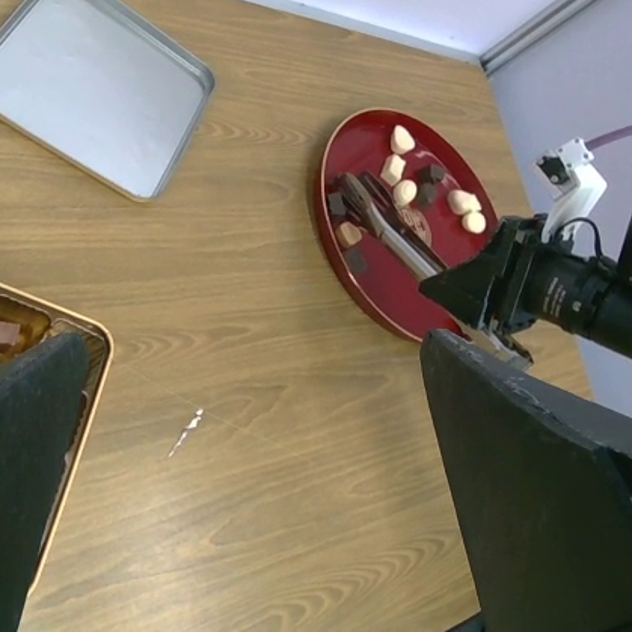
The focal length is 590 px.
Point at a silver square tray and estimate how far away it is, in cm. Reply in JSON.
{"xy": [76, 70], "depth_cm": 53.8}
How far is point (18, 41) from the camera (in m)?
0.516
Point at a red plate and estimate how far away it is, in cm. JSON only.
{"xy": [383, 291], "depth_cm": 65.1}
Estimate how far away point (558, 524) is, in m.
0.083
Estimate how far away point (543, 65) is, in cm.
92.1
